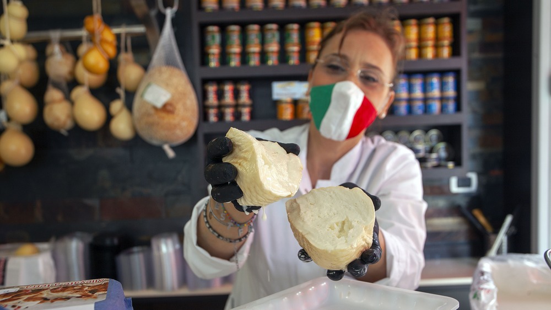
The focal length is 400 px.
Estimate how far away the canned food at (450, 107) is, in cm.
211.3
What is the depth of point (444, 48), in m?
2.10
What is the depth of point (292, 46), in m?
2.10
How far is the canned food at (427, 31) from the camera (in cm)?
208.2
